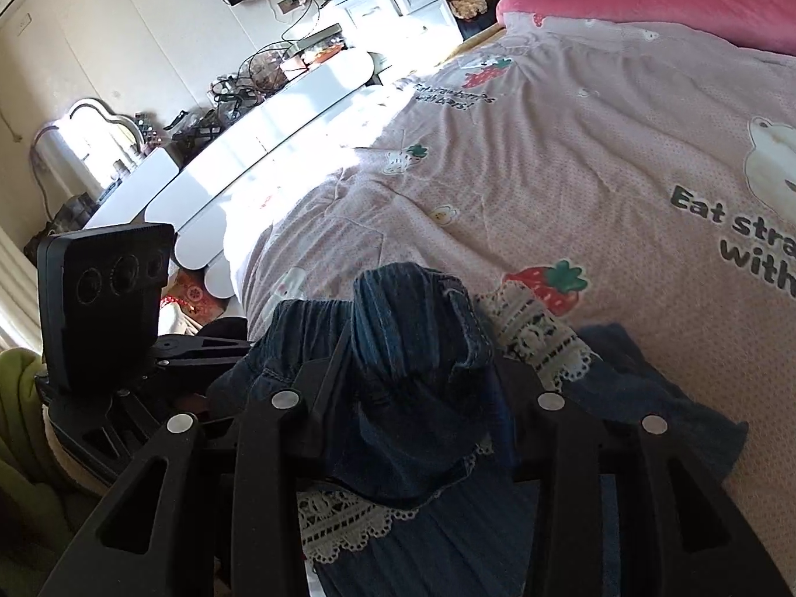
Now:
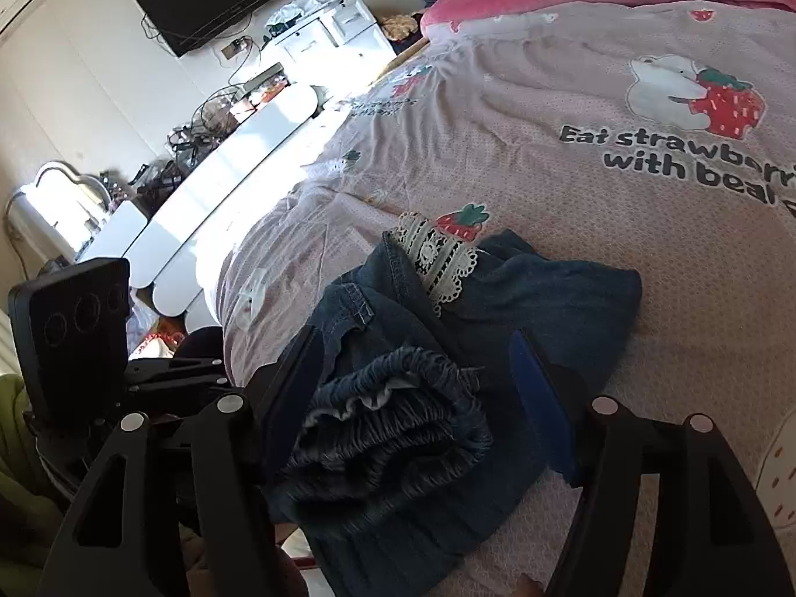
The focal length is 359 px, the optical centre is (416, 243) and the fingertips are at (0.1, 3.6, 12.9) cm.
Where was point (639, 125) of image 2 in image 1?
[758, 212]
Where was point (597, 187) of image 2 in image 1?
[712, 284]
